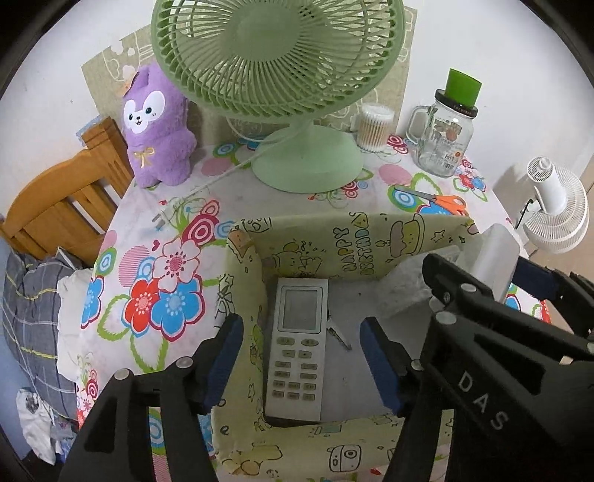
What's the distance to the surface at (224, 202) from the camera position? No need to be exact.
Looking through the camera, the surface at (224, 202) is about 30cm away.
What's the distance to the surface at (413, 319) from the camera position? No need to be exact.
Looking through the camera, the surface at (413, 319) is about 20cm away.
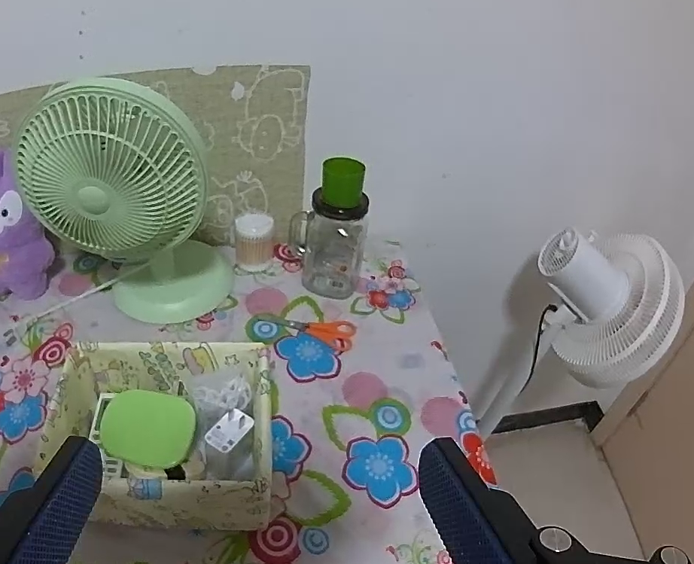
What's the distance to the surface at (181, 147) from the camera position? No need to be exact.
Looking through the camera, the surface at (181, 147) is about 40cm away.
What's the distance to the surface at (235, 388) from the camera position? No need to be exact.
Looking through the camera, the surface at (235, 388) is about 41cm away.
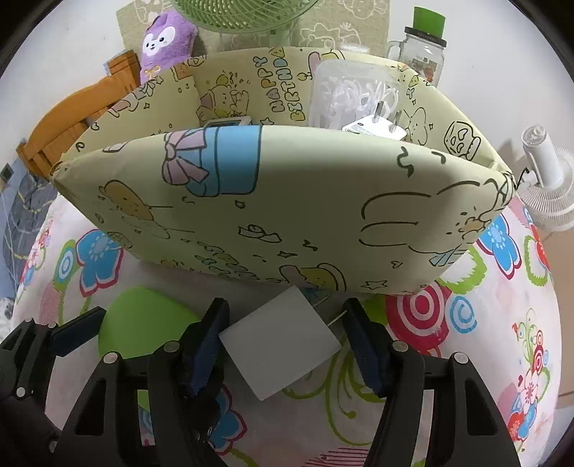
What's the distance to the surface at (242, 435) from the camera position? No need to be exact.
Looking through the camera, the surface at (242, 435) is about 8cm away.
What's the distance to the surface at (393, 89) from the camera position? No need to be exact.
Looking through the camera, the surface at (393, 89) is about 12cm away.
